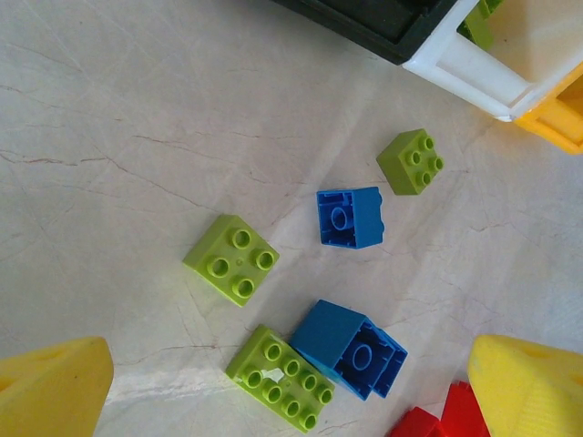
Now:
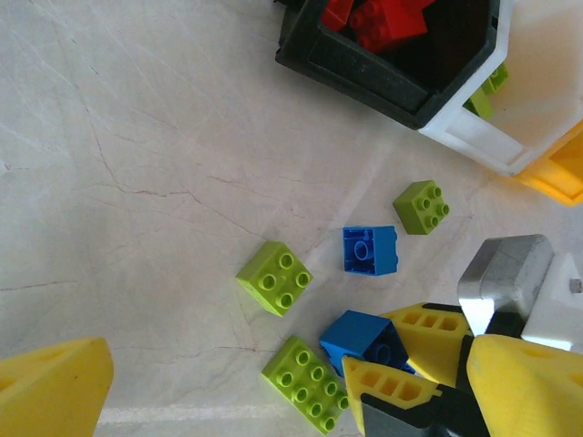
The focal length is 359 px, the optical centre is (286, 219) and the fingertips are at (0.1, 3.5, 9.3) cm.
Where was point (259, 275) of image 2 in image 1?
[207, 259]
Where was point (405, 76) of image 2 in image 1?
out of view
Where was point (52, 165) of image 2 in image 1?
out of view
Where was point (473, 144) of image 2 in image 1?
[468, 81]
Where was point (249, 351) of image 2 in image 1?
[207, 349]
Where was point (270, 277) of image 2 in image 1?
[221, 261]
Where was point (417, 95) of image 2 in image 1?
[400, 16]
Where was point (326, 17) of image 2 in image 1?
out of view
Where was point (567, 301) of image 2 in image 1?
out of view
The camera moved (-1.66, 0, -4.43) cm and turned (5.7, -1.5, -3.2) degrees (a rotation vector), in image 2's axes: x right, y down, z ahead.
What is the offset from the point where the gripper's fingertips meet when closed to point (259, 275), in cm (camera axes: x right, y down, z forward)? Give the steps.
Same point in image 1: (207, 259)
Lens distortion: small
With the camera's turn undone = (207, 259) rotated by (-5.7, 1.5, 3.2) degrees = (213, 291)
Parallax in x = 213 - 259 = -46 px
Pixels from centre = 213 - 286 = -73 px
Depth = (focal length * move right - pixels from centre * move ahead) / parallax = (359 * (-1.66) - (-73) * (-4.43)) / (-46) = (-595.94 - 323.39) / (-46) = -919.33 / (-46) = 20.0 cm
Right of the camera = (x - centre x) * depth / focal length = (259 - 286) * 20.0 / 359 = -1.5 cm
Down from the camera = (y - centre y) * depth / focal length = (275 - 219) * 20.0 / 359 = 3.1 cm
Offset = (right, down, depth) - fingertips = (-1.5, 3.1, 20.0) - (0.1, 3.5, 9.3) = (-1.6, -0.4, 10.7) cm
Is that point where the fingertips would close? no
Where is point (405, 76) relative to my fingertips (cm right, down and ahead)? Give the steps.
Same point in image 1: out of view, so can't triangulate
Estimated depth ~ 22.7 cm
Right of the camera ~ 7.6 cm
Down from the camera ~ -9.2 cm
Offset = (right, down, depth) - fingertips = (7.6, -9.2, 22.7) - (0.1, 3.5, 9.3) = (7.5, -12.7, 13.4) cm
Is that point where the fingertips would close? no
